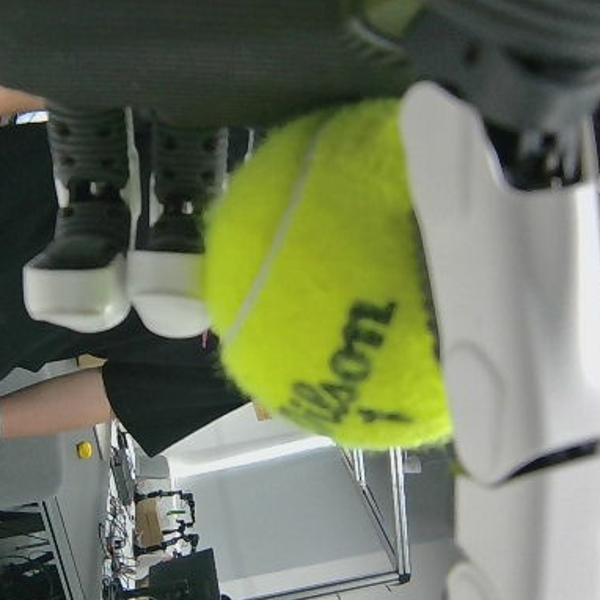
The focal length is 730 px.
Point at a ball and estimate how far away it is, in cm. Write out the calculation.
Location: (316, 296)
Opposite edges: (289, 125), (341, 443)
Span in the image = sqrt((341 - 289)^2 + (443 - 125)^2) = 322 px
Physical span: about 4.5 cm
Depth = focal length * physical span / span in the image = 730 * 4.5 / 322 = 10.2 cm
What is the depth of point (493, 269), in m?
0.068
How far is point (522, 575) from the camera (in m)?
0.075
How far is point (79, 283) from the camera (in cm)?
15.0
